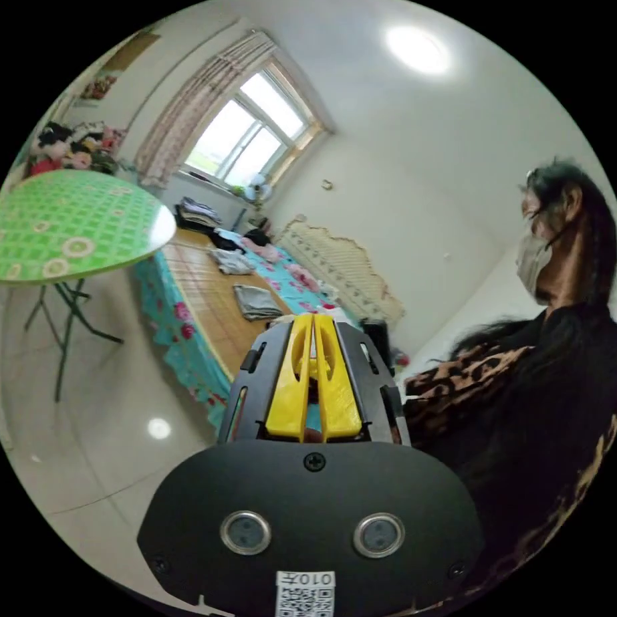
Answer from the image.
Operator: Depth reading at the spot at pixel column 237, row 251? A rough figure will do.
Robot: 155 cm
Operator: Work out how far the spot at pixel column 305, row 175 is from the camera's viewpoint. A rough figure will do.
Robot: 314 cm
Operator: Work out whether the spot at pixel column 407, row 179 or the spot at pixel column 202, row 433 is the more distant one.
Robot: The spot at pixel column 407, row 179
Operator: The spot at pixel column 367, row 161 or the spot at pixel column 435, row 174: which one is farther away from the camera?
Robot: The spot at pixel column 367, row 161
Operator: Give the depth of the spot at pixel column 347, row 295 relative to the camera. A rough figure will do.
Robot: 264 cm
